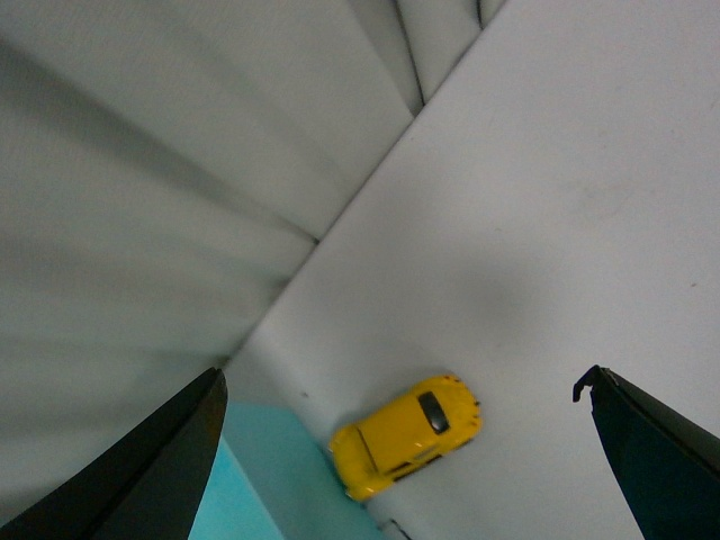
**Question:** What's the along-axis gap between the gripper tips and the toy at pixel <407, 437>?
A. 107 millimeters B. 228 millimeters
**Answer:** A

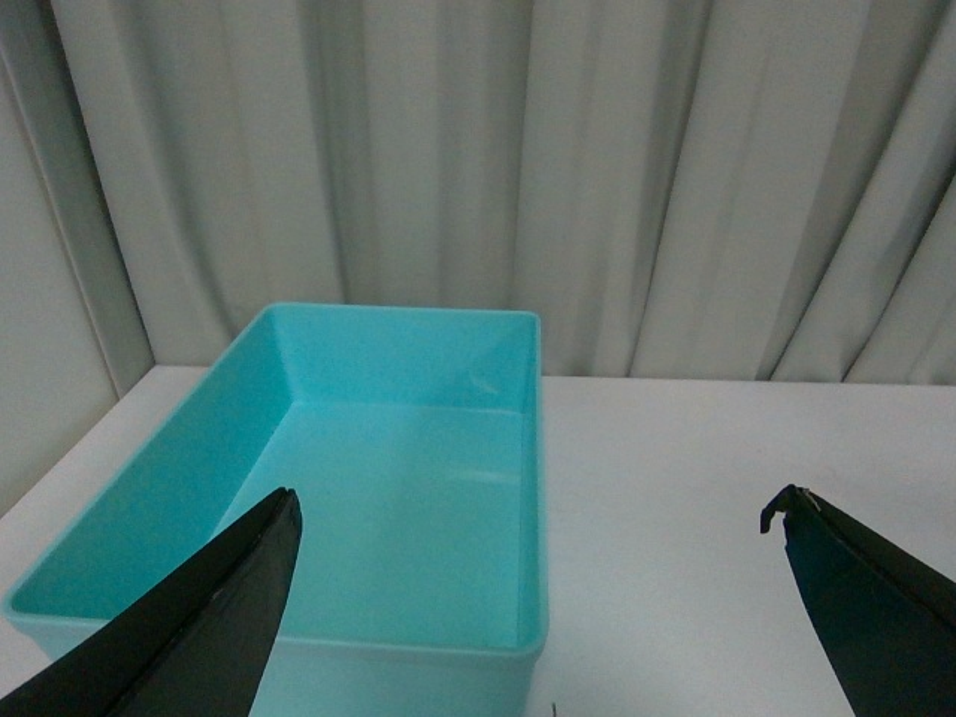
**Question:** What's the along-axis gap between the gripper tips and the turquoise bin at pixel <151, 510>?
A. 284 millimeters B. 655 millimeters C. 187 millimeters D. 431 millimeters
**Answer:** C

